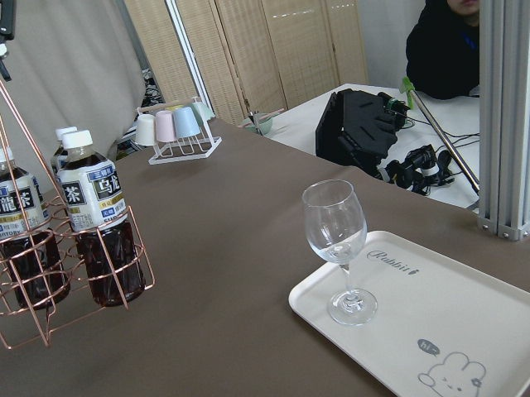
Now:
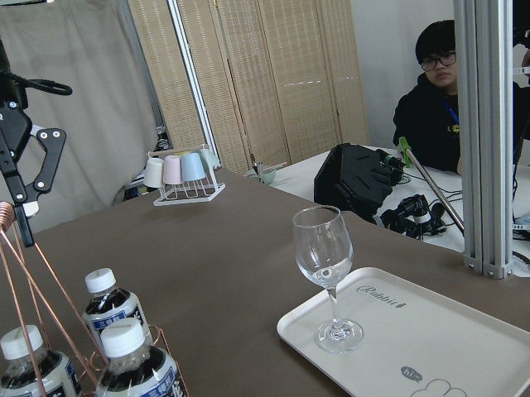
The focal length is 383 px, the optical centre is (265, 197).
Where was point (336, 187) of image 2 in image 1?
[339, 140]
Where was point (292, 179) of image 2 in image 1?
[290, 126]
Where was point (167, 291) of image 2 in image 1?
[173, 261]
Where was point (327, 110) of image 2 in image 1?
[323, 45]
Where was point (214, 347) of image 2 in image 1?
[227, 322]
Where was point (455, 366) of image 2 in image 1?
[473, 338]
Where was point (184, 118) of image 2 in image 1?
[171, 64]
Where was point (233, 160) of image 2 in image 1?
[226, 106]
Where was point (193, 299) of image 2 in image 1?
[200, 269]
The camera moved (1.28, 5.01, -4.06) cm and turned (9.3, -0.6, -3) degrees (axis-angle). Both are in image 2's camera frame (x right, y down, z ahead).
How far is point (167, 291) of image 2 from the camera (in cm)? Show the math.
In image 1: (173, 261)
Lens distortion: small
With the camera's turn undone = (173, 261) rotated by (-9.3, 0.6, 3) degrees = (169, 322)
Parallax in y = 322 - 291 = 31 px
Pixels from centre = 322 - 197 = 125 px
Depth = (focal length × move down - pixels from centre × move ahead) / parallax = (383 × 5.01 - 125 × (-4.06)) / 31 = (1918.83 - (-507.5)) / 31 = 2426.33 / 31 = 78.3 cm
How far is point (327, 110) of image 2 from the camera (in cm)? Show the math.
In image 1: (323, 45)
Lens distortion: small
With the camera's turn undone = (323, 45) rotated by (-9.3, 0.6, 3) degrees = (330, 116)
Parallax in y = 116 - 110 = 6 px, too small to triangulate
Estimated depth ≈ 254.3 cm
